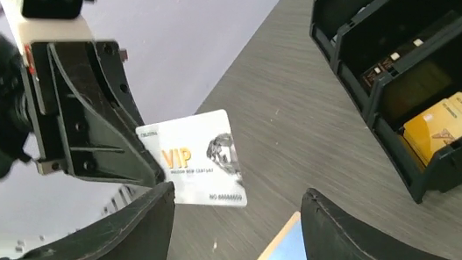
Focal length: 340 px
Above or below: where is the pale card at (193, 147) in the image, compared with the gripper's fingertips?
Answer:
Above.
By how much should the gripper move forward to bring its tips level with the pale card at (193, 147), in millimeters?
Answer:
49 mm.
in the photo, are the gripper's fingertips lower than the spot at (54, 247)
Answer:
No.
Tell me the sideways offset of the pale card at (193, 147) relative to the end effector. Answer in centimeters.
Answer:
2.6 cm left.
